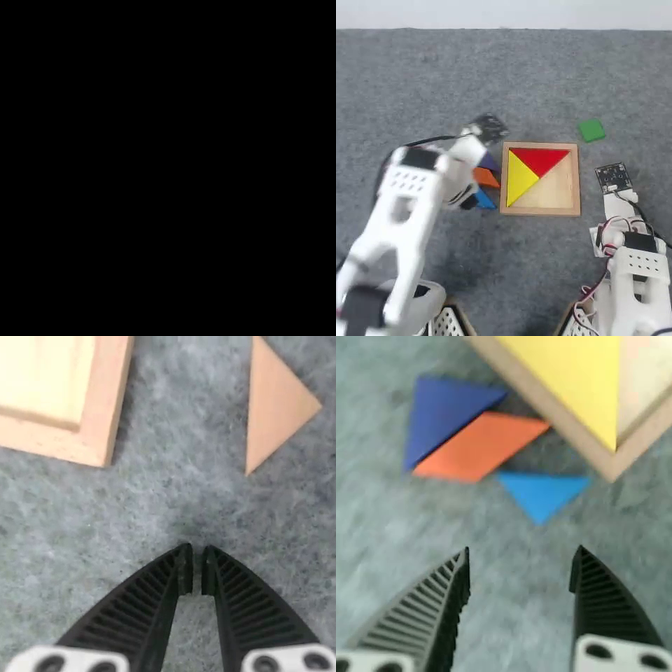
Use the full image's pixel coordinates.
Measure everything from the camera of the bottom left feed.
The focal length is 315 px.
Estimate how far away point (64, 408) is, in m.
0.108
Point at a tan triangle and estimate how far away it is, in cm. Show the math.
Location: (275, 402)
Edges: (249, 405), (320, 408)
Span in pixels = sqrt((320 - 249)^2 + (408 - 405)^2) = 71 px
Physical span ≈ 2.4 cm
Distance from the camera = focal length * physical span / span in pixels = 315 * 2.4 / 71 = 10.6 cm
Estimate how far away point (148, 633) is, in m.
0.084
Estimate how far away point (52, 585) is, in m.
0.118
